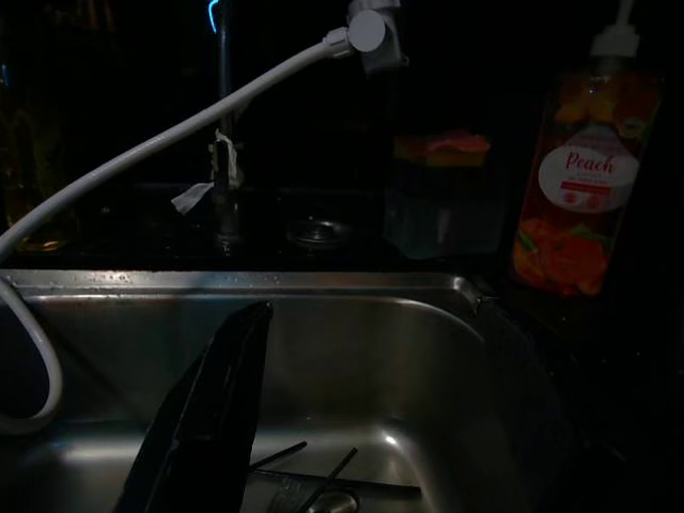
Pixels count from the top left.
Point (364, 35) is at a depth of 13 inches.
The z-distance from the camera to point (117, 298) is 18 inches.
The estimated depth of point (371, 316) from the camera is 19 inches.
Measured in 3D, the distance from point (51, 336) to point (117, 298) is 3 inches.
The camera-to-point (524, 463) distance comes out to 3 inches.
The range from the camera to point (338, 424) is 21 inches.
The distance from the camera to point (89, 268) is 18 inches.
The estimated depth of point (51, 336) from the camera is 18 inches.
